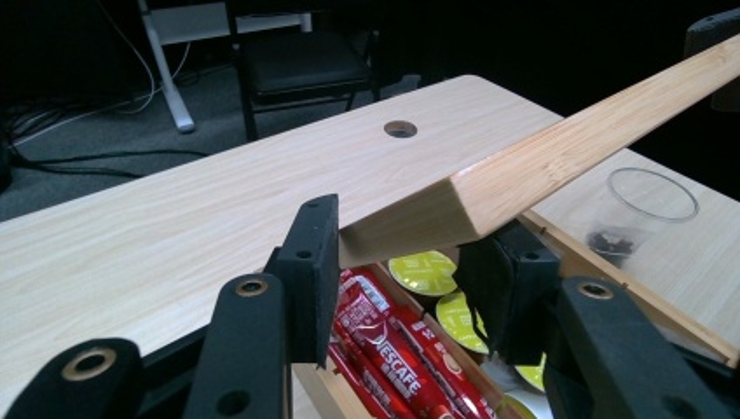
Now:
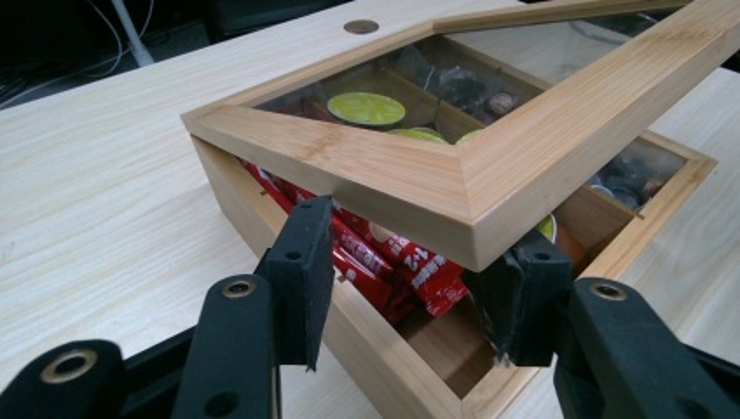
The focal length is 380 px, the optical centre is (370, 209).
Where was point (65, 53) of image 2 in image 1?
[102, 92]
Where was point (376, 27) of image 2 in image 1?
[414, 129]
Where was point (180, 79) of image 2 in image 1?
[232, 178]
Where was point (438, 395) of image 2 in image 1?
out of view
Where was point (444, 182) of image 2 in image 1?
out of view
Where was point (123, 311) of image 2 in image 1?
out of view
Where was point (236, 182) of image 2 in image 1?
hidden
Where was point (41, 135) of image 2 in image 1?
[103, 234]
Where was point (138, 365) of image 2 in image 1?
on the gripper
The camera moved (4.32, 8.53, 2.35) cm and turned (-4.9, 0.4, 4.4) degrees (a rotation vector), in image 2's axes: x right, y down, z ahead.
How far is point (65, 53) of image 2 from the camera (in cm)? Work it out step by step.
Same point in image 1: (102, 92)
Lens distortion: small
Without the rotation = (102, 92) rotated by (4.9, -0.4, -4.4) degrees = (81, 77)
Shift in y = 77 − 53 = 24 px
Pixels from centre = 77 − 209 = -132 px
Depth = (focal length × move down − pixels from centre × move ahead) / shift = (380 × 8.53 − (-132) × 2.35) / 24 = (3241.4 − (-310.2)) / 24 = 3551.6 / 24 = 148.0 cm
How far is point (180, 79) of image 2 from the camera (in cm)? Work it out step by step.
Same point in image 1: (232, 178)
Lens distortion: small
Without the rotation = (232, 178) rotated by (4.9, -0.4, -4.4) degrees = (224, 156)
Shift in y = 156 − 79 = 77 px
Pixels from centre = 156 − 209 = -53 px
Depth = (focal length × move down − pixels from centre × move ahead) / shift = (380 × 8.53 − (-53) × 2.35) / 77 = (3241.4 − (-124.55)) / 77 = 3365.95 / 77 = 43.7 cm
